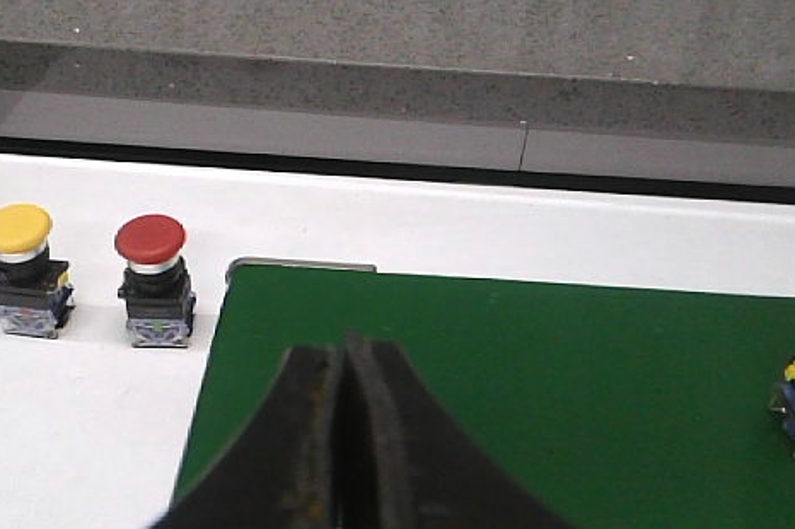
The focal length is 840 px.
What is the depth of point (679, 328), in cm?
42.0
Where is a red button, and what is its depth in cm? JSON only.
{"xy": [149, 239], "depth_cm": 46.0}
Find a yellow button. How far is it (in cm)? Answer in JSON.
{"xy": [16, 227], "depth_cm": 46.5}
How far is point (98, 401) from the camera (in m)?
0.47
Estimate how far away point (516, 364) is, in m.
0.40
